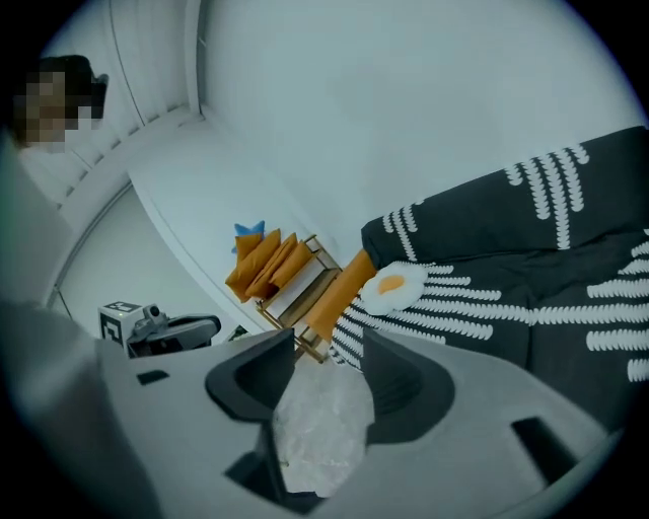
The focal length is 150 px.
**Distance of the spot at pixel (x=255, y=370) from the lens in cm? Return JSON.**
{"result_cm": 6}

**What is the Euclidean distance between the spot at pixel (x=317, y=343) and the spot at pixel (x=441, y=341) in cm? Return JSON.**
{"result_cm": 106}

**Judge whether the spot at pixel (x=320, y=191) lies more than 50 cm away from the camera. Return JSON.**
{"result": true}

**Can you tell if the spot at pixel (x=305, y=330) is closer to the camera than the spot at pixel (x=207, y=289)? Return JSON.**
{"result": false}

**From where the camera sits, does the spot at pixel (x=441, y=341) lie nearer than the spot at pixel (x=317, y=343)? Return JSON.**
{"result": true}

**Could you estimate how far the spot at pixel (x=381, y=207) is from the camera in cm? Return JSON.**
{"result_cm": 79}

